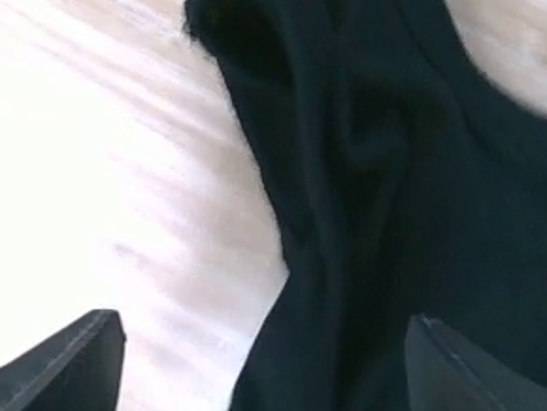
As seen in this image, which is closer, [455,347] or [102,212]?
[455,347]

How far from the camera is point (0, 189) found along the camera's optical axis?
217mm

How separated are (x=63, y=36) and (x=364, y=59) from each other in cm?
8.5

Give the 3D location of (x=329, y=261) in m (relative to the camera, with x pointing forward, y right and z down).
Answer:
(0.191, 0.014, 0.014)

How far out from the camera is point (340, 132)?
18.8cm

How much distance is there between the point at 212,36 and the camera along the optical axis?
19.4 cm

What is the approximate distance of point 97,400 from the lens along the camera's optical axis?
0.121 metres

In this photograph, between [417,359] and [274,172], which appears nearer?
[417,359]

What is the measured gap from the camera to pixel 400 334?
0.651ft

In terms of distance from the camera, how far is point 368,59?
185 mm

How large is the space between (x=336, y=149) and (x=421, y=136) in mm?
22

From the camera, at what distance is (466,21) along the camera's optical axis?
18.7 cm

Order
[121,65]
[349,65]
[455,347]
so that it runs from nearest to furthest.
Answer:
1. [455,347]
2. [349,65]
3. [121,65]

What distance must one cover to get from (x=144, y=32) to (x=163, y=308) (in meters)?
0.077

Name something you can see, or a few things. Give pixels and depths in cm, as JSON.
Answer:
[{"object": "bunched straps", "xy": [327, 68], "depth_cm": 18.3}]

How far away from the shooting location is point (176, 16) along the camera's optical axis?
7.89 inches

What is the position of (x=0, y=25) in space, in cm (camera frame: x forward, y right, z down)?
(20.9, -7.7, -5.1)
